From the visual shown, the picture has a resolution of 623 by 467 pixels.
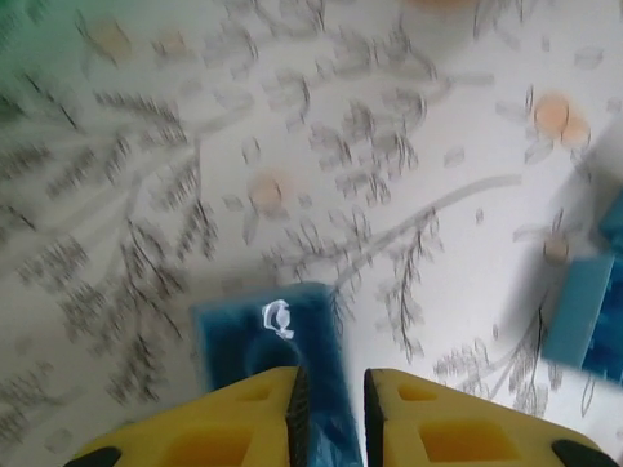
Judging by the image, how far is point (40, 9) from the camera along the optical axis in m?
0.151

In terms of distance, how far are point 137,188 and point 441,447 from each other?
0.111 meters

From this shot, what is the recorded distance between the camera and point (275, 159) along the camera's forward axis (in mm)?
150

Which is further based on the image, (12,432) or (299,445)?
(12,432)

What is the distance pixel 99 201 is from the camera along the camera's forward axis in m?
0.146

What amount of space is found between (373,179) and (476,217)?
3.3 centimetres

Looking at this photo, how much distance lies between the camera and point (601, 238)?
0.499 feet

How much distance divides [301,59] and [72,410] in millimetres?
120

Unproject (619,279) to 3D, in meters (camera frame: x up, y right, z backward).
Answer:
(-0.013, 0.084, -0.134)

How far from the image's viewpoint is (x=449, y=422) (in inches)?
2.76

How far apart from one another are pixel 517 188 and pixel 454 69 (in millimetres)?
43

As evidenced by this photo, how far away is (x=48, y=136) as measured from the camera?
0.147 metres

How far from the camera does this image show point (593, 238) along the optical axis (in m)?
0.152

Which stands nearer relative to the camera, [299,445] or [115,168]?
[299,445]

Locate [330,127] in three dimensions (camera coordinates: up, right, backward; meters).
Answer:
(0.032, 0.006, -0.151)

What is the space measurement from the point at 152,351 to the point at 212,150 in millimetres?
60

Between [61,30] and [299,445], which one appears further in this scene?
[61,30]

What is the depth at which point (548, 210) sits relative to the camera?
5.99 inches

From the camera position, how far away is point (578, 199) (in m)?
0.153

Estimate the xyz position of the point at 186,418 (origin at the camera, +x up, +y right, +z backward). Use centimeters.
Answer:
(-2.6, -1.8, -7.3)

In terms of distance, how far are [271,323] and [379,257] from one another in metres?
0.040
